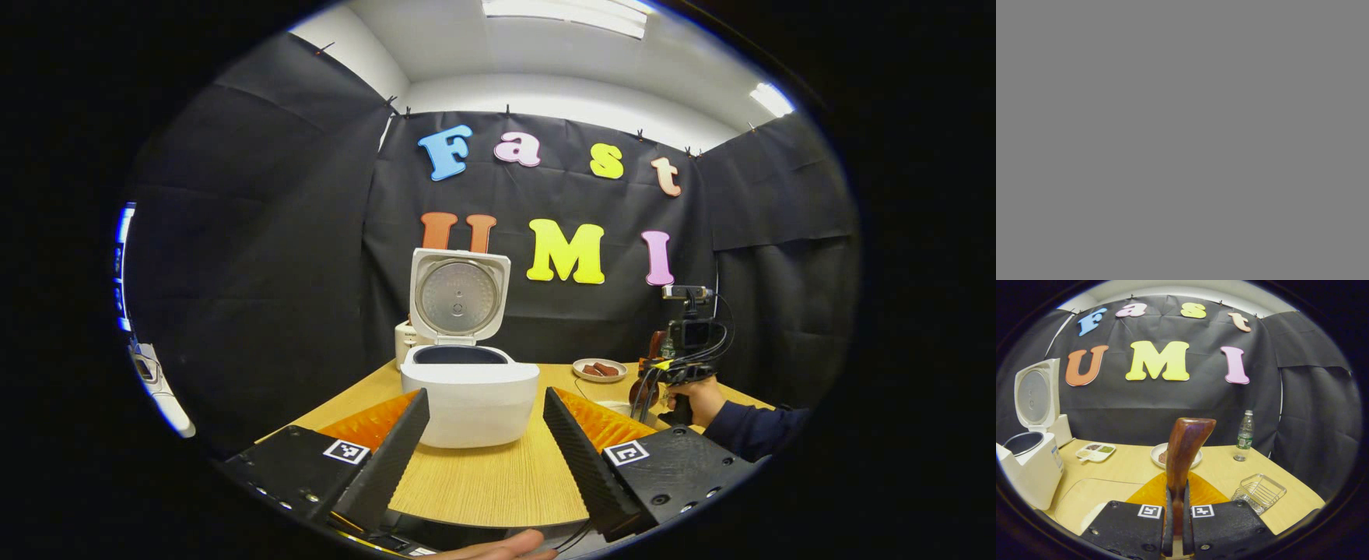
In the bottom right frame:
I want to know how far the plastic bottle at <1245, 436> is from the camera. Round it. In this image, the depth of the plastic bottle at <1245, 436> is roughly 0.42 m.
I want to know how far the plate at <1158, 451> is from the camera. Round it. In this image, the depth of the plate at <1158, 451> is roughly 0.48 m.
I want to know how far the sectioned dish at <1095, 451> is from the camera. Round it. In this image, the depth of the sectioned dish at <1095, 451> is roughly 0.40 m.
